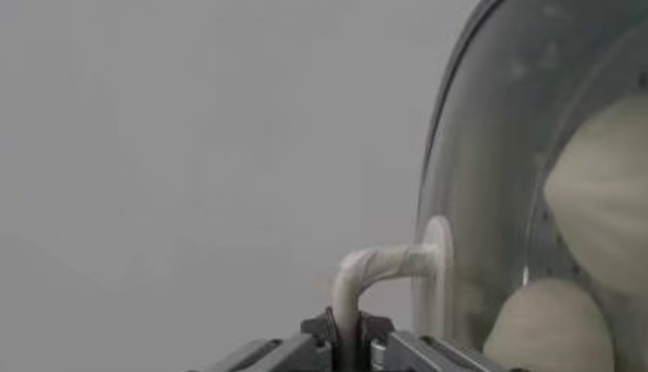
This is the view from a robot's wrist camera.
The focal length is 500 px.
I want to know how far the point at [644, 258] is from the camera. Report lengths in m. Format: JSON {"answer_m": 0.181}
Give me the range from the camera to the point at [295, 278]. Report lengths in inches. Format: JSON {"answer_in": 21.6}
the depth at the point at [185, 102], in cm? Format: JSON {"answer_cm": 55.8}
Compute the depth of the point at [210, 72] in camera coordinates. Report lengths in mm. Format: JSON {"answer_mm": 562}
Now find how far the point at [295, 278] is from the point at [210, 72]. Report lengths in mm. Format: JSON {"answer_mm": 248}
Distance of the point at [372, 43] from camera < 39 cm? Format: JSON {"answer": false}
